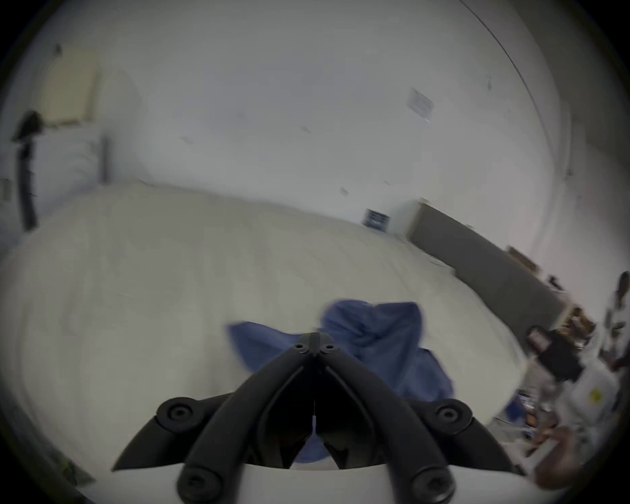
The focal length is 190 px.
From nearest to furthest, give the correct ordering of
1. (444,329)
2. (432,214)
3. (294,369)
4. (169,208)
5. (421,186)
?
(294,369), (444,329), (169,208), (432,214), (421,186)

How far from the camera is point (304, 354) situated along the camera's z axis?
0.277ft

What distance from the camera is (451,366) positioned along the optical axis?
1.251ft

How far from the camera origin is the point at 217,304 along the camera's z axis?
1.189ft

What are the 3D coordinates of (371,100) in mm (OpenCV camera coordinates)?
(348, -919, 907)

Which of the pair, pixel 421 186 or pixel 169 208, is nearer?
pixel 169 208

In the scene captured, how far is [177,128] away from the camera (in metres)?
0.756

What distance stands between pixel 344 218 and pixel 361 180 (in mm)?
279

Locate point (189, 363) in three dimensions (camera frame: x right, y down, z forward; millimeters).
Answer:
(-203, 182, 236)

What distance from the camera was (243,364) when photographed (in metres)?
0.274

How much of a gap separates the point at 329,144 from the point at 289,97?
359mm

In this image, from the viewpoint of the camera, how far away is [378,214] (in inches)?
51.67

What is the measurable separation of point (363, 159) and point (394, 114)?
1.292 feet

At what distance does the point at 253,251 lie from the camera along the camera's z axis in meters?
0.580

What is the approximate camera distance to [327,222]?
1077mm

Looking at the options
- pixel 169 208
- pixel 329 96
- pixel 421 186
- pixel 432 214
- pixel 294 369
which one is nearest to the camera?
pixel 294 369

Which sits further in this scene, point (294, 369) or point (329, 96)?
point (329, 96)

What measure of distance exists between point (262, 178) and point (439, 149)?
1311 mm

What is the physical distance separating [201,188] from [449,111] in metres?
1.857

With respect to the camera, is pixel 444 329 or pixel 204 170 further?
pixel 204 170

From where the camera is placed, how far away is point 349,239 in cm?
95.2

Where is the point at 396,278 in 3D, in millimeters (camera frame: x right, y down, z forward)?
(325, 107, 727)

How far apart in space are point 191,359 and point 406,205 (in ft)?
4.904
